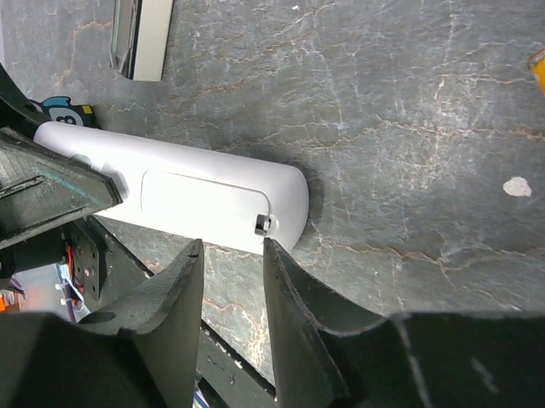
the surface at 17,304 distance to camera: 700 mm.
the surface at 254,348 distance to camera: 221 mm.
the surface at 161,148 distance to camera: 168 mm.
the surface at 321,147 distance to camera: 166 mm.
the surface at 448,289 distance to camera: 140 mm.
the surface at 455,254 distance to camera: 137 mm.
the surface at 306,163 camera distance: 173 mm.
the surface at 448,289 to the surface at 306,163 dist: 77 mm.
